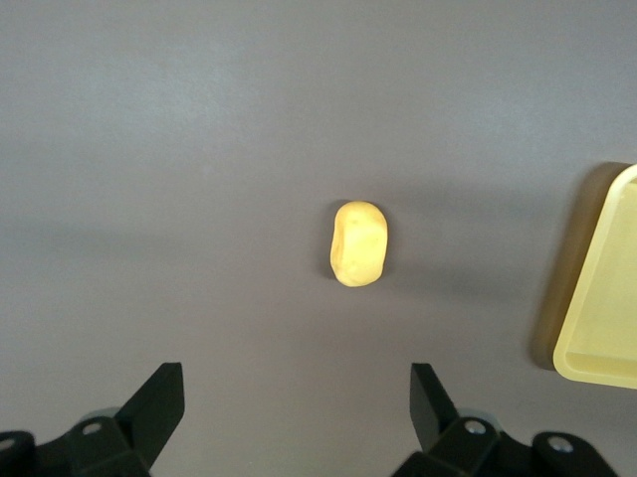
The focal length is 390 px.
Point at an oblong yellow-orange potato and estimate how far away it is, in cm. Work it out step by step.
Pixel: (359, 242)
Opposite edges: (353, 287), (364, 202)
Size in the image = √((364 − 353)² + (287 − 202)²) = 86 px
Physical size ≈ 9.1 cm
Depth = focal length × physical size ÷ size in the image = 390 × 9.1 ÷ 86 = 41.3 cm
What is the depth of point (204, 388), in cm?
49.4
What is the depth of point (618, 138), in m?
0.410
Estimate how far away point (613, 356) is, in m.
0.477
